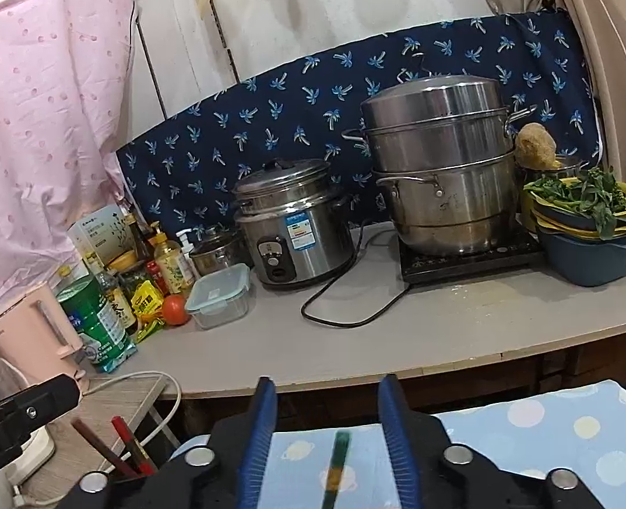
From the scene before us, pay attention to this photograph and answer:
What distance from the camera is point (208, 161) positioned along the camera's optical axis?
1.038 meters

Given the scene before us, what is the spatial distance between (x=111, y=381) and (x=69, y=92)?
0.823 m

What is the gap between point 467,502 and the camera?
0.182 feet

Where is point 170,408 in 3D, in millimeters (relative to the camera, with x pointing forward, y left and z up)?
(582, 265, -274)

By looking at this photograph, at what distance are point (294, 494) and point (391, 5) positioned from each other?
1165 millimetres

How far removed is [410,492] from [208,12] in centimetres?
126.9

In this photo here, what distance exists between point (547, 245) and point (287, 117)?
0.713 metres

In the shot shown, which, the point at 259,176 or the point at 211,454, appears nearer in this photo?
the point at 211,454

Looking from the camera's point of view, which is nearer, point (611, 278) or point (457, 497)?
point (457, 497)

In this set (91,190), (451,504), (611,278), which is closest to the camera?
(451,504)

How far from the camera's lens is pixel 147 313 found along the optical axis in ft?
2.819

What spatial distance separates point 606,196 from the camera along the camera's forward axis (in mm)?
419

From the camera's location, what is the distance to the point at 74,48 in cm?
79.7

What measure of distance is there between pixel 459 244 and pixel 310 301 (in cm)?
31.7

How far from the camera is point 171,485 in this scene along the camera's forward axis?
0.063m

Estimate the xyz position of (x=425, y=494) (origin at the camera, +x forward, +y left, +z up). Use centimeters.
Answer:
(6.3, -2.4, -5.1)

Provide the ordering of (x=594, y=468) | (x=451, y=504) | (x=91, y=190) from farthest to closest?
(x=91, y=190), (x=594, y=468), (x=451, y=504)

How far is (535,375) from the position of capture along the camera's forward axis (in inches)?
22.77

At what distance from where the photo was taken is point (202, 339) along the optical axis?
732 millimetres

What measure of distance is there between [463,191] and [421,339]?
0.847ft

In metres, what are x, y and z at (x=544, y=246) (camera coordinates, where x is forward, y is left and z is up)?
(0.557, -0.416, 0.026)

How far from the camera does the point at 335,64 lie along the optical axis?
0.857 metres
